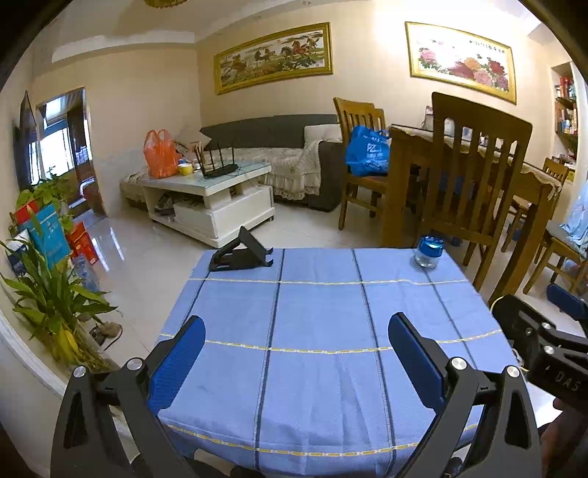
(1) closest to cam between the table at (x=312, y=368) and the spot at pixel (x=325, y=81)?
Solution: the table at (x=312, y=368)
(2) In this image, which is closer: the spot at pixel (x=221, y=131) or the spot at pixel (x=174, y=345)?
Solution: the spot at pixel (x=174, y=345)
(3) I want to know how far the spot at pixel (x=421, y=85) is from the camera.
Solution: 1.5 m
